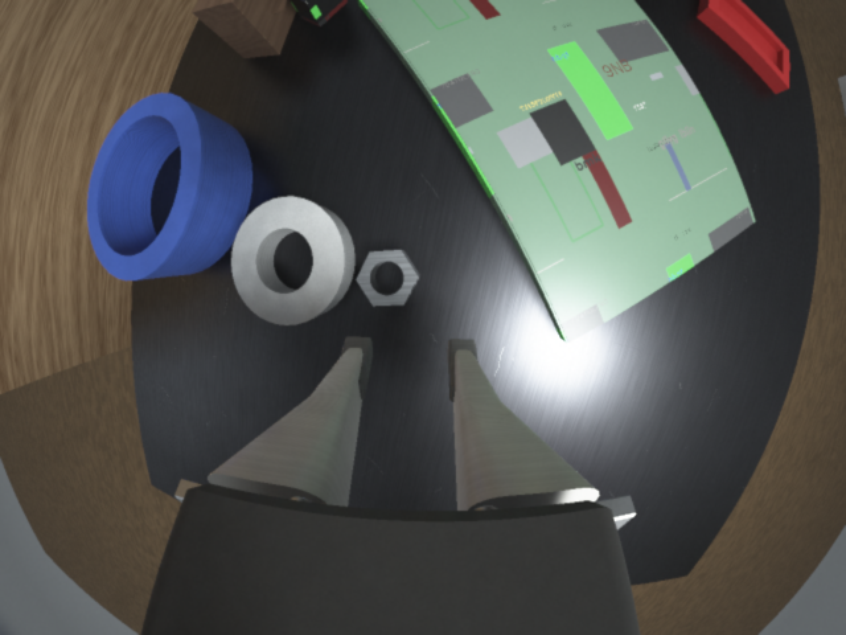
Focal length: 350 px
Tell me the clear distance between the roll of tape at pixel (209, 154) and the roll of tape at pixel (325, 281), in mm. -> 11
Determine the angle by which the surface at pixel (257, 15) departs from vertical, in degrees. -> 0
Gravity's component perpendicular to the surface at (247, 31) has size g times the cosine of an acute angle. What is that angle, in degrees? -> 90
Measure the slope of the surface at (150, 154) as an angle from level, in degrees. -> 90
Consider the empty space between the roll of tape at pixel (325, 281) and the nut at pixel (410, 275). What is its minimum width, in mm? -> 6
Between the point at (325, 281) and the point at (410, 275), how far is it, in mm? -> 40
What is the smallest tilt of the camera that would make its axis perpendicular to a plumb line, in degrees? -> 80
